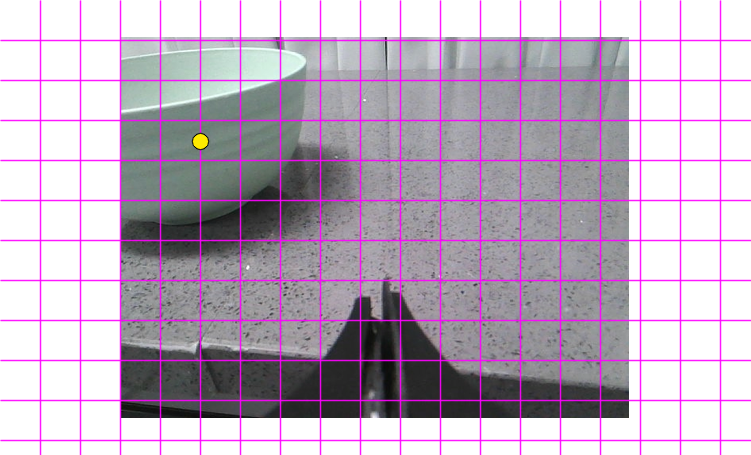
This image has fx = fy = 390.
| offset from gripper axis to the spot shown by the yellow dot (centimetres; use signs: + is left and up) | (+10, +4) |
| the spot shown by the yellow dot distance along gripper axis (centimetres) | 11 |
